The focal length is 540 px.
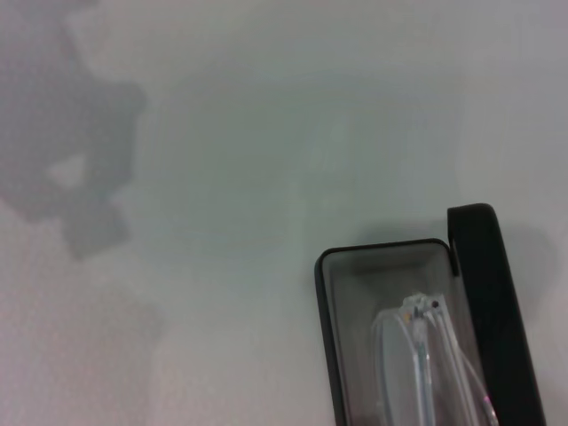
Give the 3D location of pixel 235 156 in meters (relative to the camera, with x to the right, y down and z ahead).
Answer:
(-0.027, -0.029, 0.268)

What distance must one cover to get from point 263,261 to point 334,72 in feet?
0.375

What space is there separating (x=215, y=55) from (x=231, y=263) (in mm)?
113

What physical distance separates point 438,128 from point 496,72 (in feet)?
0.180

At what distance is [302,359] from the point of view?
24.4 centimetres

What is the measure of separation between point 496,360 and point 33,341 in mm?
184

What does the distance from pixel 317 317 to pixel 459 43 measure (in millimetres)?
182

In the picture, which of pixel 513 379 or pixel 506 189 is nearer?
pixel 513 379

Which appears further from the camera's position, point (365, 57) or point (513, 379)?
point (365, 57)

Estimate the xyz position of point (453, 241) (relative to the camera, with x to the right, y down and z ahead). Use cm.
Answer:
(6.1, 1.0, 19.9)

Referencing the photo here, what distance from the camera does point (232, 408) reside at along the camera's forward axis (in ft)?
0.768

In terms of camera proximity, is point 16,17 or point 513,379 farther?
point 16,17

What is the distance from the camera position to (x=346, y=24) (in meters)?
0.306

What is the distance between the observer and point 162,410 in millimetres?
230

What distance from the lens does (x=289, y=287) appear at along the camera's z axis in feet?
0.828

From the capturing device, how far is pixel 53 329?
23.2 cm

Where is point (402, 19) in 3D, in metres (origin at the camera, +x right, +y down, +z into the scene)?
(0.065, -0.112, 0.313)

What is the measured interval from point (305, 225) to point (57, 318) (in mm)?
118

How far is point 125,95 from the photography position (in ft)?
0.884

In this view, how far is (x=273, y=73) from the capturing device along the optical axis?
0.288 meters

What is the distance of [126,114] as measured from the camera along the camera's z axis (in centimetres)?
26.6
